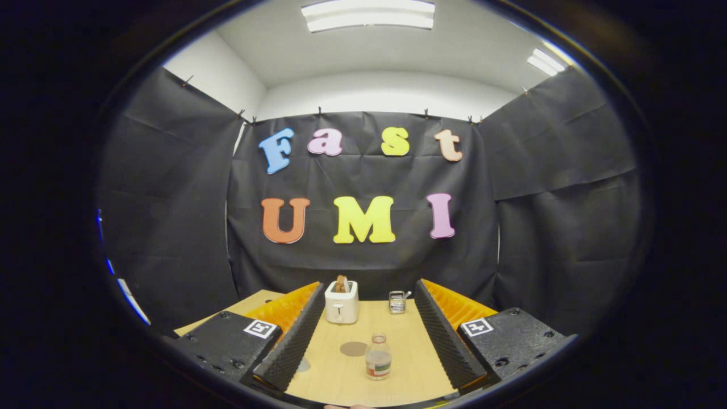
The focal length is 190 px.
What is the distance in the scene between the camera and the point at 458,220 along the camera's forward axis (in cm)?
105.6

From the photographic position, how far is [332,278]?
0.988 meters

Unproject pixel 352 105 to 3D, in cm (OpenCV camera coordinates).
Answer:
(-13.3, -100.2, 131.5)

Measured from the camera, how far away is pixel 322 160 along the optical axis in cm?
112.1

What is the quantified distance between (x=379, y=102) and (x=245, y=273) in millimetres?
1819

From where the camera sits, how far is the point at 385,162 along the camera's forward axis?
3.676 ft

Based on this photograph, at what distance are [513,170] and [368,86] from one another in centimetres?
145.6

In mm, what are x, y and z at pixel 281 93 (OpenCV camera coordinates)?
(-926, -1436, 1431)

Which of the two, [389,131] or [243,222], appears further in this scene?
[389,131]

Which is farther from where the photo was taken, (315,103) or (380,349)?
(315,103)

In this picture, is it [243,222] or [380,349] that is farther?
[243,222]

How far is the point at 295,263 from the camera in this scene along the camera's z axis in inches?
39.55

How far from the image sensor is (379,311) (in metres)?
0.732

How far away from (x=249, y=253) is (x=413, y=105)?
177.9 cm

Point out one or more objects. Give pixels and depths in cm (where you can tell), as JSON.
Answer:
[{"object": "small metal cup", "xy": [397, 302], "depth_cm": 72.5}, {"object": "round brown coaster", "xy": [352, 348], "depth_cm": 45.4}, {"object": "small clear bottle", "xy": [377, 358]}, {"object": "wooden table", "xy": [409, 340], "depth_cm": 49.0}, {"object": "white toaster", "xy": [341, 302], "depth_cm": 61.4}]

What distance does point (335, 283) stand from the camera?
0.791 metres

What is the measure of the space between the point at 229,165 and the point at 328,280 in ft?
3.834

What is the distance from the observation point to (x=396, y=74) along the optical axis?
1389 millimetres
